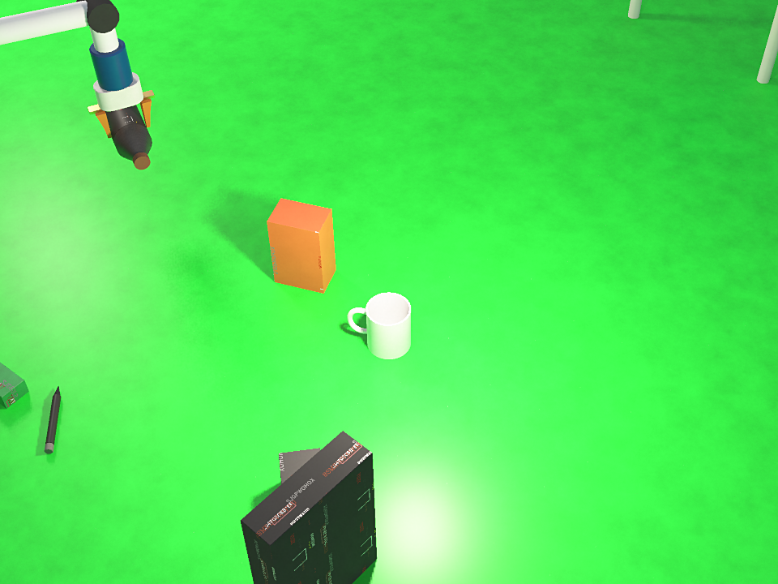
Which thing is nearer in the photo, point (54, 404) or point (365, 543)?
point (365, 543)

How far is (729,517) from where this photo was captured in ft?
5.448

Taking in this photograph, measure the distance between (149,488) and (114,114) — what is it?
2.362ft

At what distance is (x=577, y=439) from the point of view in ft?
5.801

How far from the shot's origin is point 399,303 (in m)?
1.892

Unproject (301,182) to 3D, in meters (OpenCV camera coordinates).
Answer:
(-0.184, -0.230, 2.231)

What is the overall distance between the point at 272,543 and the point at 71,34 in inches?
68.70

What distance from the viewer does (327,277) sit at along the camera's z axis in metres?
2.003

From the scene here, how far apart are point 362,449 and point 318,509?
0.329ft

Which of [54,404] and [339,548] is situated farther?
[54,404]

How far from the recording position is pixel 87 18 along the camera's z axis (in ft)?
5.840

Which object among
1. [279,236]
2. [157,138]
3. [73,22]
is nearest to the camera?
[73,22]

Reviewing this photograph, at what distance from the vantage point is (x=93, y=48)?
1.856 meters

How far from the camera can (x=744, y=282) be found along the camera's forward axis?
201.3cm

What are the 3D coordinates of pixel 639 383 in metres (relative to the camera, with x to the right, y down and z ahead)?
(0.438, 0.159, 1.849)

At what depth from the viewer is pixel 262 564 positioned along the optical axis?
1.387m

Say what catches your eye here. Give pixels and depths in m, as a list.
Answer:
- marker (53, 422): 1.788 m
- box (302, 245): 1.930 m

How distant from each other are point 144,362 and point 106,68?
1.713 ft
